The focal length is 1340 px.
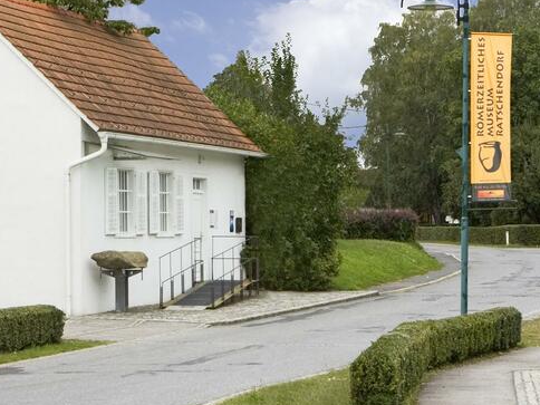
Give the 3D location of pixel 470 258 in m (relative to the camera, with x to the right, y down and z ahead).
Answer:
(8.79, 2.44, 59.28)

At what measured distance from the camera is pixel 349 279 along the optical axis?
43012 millimetres

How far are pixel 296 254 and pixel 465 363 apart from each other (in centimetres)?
1797

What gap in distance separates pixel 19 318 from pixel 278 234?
635 inches

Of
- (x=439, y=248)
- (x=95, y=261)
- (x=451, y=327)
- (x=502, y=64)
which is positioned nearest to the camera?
(x=451, y=327)

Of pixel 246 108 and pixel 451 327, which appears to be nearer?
pixel 451 327

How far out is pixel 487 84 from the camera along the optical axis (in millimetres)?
26270

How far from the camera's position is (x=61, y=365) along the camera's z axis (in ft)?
72.1

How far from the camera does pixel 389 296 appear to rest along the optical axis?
3876 cm

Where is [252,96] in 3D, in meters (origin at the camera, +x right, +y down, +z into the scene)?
(-0.58, -3.54, 44.65)

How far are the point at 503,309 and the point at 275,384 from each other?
7.11 meters

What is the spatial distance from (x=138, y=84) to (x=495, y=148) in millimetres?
13417

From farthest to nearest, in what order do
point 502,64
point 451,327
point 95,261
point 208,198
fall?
1. point 208,198
2. point 95,261
3. point 502,64
4. point 451,327

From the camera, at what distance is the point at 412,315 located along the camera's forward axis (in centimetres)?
3144

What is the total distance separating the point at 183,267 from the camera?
35.9 metres

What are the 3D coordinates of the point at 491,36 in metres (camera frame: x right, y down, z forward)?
(4.33, -3.25, 26.28)

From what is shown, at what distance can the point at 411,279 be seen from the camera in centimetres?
4629

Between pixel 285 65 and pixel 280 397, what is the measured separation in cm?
2688

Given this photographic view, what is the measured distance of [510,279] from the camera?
148ft

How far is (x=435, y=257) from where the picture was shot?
60.0 m

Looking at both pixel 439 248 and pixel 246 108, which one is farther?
pixel 439 248

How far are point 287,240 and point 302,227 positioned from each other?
61 centimetres

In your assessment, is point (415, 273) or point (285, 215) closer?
point (285, 215)
